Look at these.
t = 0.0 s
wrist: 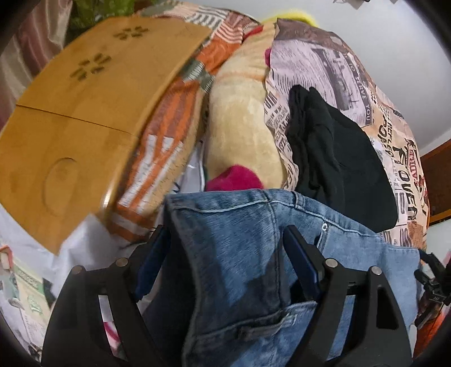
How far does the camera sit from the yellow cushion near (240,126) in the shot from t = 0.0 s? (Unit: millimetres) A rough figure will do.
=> About 168 mm from the camera.
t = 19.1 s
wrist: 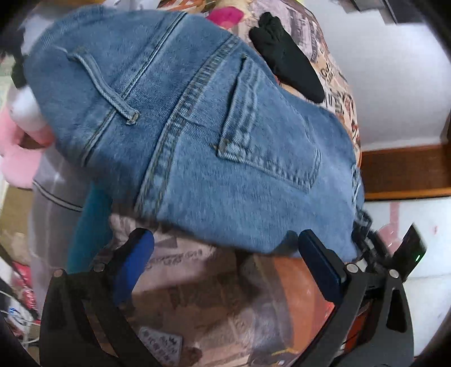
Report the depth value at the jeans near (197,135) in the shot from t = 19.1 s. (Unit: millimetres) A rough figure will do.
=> 100 mm from the camera.
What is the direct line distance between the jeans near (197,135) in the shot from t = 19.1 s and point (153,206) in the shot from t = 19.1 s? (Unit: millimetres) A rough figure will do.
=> Straight line: 48 mm.
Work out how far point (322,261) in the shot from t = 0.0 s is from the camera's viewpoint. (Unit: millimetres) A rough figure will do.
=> Close to 69 mm.
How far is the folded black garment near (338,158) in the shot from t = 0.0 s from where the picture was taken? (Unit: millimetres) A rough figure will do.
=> About 209 mm.
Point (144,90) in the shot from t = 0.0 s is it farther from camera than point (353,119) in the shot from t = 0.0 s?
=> no
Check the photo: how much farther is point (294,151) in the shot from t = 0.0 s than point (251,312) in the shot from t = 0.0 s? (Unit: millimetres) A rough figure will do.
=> Around 110 mm, I think.
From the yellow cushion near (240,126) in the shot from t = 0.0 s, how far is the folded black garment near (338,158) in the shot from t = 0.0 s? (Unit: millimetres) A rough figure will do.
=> My estimate is 155 mm.
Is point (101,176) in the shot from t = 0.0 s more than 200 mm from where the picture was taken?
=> no
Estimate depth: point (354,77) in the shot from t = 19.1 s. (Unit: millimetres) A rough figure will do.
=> I'd estimate 1103 mm.
